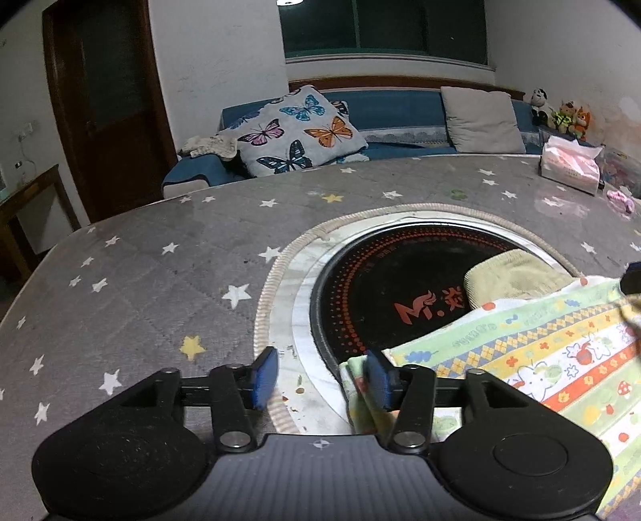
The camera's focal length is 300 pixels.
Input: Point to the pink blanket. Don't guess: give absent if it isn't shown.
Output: absent
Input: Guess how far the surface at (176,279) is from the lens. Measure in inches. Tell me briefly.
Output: 10.7 in, roughly.
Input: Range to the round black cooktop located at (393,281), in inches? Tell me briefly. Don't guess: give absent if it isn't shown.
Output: About 9.7 in.
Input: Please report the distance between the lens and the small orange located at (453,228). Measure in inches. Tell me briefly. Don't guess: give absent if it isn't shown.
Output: absent
